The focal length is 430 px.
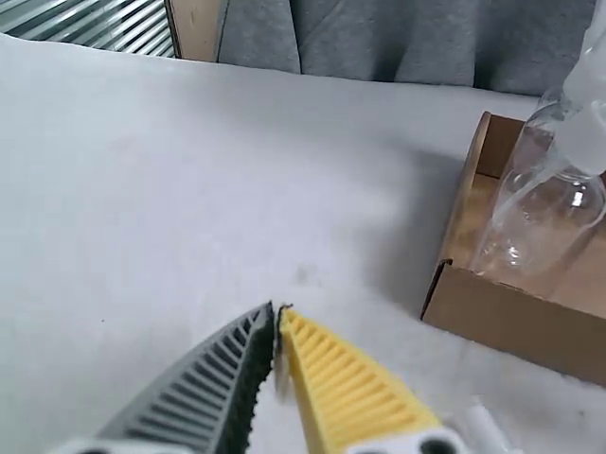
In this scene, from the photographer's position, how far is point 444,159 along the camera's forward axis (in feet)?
1.192

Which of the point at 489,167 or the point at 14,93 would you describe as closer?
the point at 489,167

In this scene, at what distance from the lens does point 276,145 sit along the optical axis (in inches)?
14.48

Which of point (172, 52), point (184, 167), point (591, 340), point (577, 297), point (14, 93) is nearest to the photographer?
point (591, 340)

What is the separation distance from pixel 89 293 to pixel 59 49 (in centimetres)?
37.9

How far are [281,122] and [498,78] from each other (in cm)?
22.3

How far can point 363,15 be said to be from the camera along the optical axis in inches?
15.87

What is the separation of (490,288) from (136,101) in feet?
1.175

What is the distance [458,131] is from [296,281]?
23.4 cm

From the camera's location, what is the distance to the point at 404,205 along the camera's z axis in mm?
317

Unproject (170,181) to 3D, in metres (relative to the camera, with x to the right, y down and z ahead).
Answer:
(-0.101, -0.037, 0.327)

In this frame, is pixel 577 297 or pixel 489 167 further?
pixel 489 167

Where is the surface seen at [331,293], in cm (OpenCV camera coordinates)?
(1.7, 3.9, 25.7)

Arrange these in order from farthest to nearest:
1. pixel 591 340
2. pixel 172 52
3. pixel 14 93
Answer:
pixel 172 52 > pixel 14 93 > pixel 591 340

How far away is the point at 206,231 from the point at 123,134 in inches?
5.77

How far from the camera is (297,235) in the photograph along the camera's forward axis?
0.953ft

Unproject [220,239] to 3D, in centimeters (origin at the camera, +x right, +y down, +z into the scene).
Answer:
(-5.5, 0.7, 28.4)

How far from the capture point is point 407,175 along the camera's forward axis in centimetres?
34.4

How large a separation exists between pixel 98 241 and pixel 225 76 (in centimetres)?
25.6

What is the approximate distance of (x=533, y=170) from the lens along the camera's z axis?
195 millimetres

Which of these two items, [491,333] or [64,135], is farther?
[64,135]

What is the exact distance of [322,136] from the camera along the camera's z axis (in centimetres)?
38.1

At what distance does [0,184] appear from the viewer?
1.033 feet
